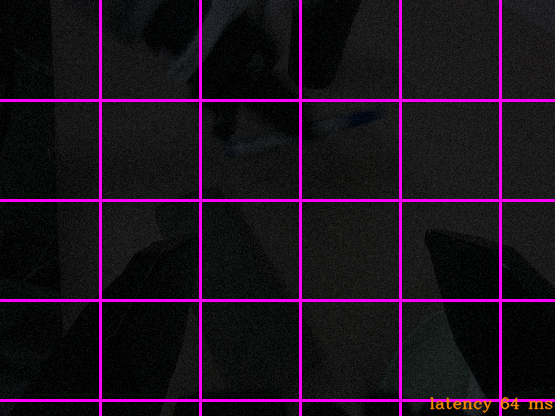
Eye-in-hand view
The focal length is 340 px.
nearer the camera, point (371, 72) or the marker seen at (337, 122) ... the marker seen at (337, 122)
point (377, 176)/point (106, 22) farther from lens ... point (377, 176)
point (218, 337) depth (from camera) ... 8.6 inches
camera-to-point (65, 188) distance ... 11.6 inches
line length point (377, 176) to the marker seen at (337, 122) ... 3.6 inches
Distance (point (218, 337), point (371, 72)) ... 13.9 inches
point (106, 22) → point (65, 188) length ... 6.3 inches
